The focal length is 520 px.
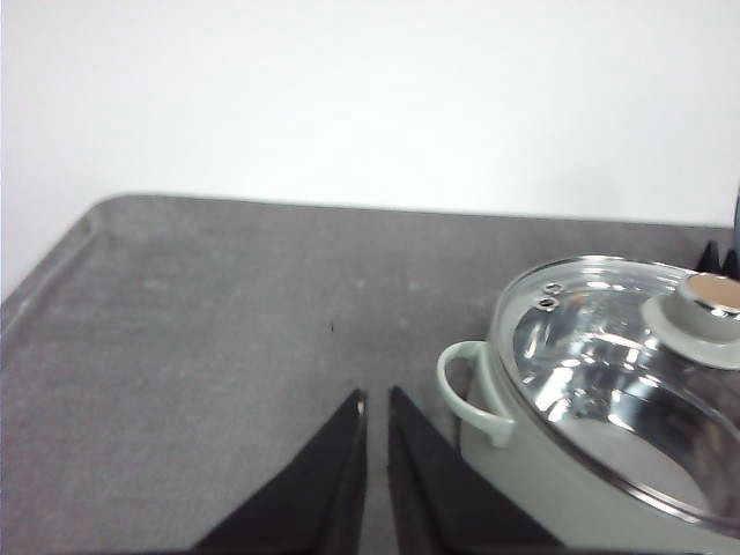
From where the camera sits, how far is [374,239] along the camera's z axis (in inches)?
28.78

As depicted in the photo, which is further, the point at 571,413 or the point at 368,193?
the point at 368,193

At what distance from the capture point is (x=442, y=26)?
2.192ft

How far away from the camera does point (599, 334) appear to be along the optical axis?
446 mm

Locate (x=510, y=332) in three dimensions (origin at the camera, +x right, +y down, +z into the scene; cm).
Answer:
(8.9, 4.0, 37.3)

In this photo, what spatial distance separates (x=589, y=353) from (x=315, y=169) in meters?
0.484

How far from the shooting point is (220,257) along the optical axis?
668 mm

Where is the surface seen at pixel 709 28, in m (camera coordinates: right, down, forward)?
(0.420, -0.322, 0.680)

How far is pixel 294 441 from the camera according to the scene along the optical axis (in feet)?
1.451

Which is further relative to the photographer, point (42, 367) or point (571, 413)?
point (42, 367)

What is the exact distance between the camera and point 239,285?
2.033 feet

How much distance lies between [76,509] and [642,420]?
0.443 m

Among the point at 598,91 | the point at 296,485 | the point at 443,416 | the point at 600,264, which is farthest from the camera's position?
the point at 598,91

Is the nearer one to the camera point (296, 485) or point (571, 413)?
point (296, 485)

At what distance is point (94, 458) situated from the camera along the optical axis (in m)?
0.413

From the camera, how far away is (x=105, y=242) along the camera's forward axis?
67.7 centimetres

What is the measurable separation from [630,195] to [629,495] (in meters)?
0.665

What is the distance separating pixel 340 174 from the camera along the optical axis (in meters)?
0.780

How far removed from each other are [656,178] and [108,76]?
2.603ft

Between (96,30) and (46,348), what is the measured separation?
407 mm

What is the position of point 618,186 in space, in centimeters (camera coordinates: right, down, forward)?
(35.9, -13.9, 81.4)

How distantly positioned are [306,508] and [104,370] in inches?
19.05

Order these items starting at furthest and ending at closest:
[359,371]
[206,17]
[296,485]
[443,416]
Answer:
[206,17], [359,371], [443,416], [296,485]
